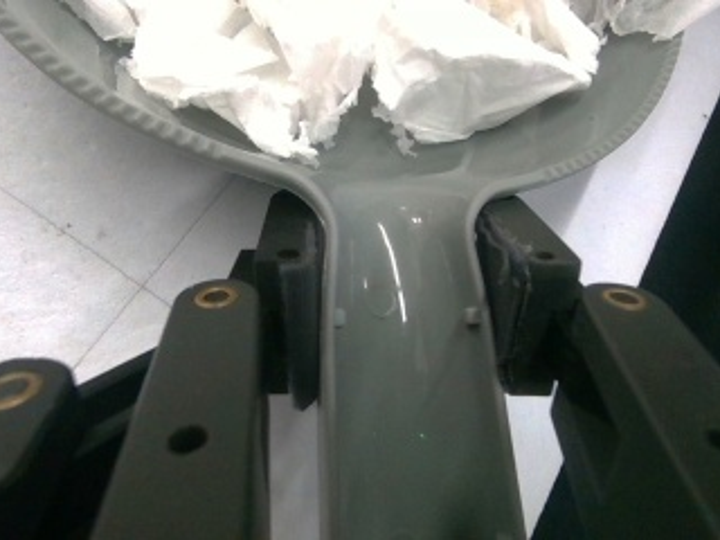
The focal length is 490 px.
Which has the larger depth value, the spot at (615, 264) or the pan handle at (406, 372)?
the spot at (615, 264)
How far into the scene is the spot at (417, 502), counting from the camera? A rough figure will do.
7 cm
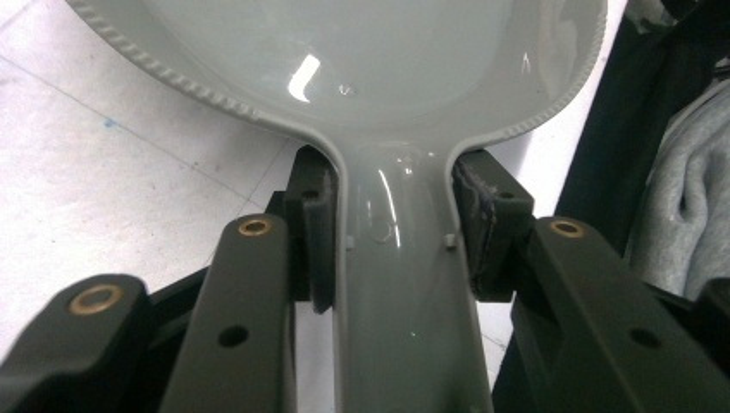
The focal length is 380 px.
Which has the larger depth value, the spot at (186, 214) or the spot at (371, 343)?
the spot at (186, 214)
How far into the scene is the grey stem at (400, 284), counting from the camera? A rough figure will do.
8 cm
